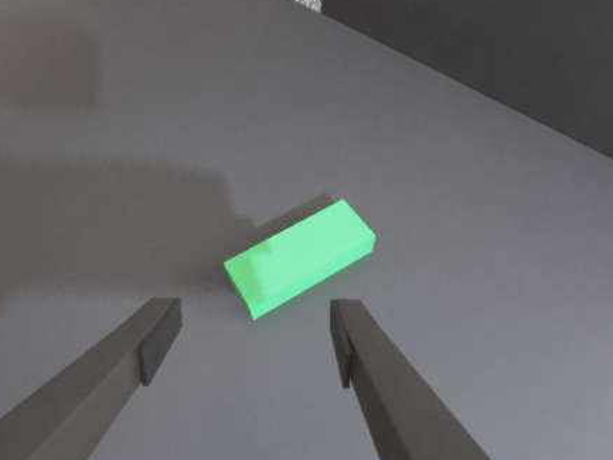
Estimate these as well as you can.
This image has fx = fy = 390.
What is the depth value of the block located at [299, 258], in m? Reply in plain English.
The block located at [299, 258] sits about 0.200 metres away.
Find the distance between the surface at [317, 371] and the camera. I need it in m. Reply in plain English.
0.185 metres or so.
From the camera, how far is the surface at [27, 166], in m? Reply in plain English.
That's 0.261 metres.
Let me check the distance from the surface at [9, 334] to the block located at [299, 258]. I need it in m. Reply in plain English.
About 0.156 metres.
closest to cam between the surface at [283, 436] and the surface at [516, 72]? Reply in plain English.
The surface at [283, 436] is in front.
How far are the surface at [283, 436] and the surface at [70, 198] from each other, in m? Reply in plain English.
Roughly 0.195 metres in a straight line.
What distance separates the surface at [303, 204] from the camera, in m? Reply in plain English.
0.239 metres from the camera.
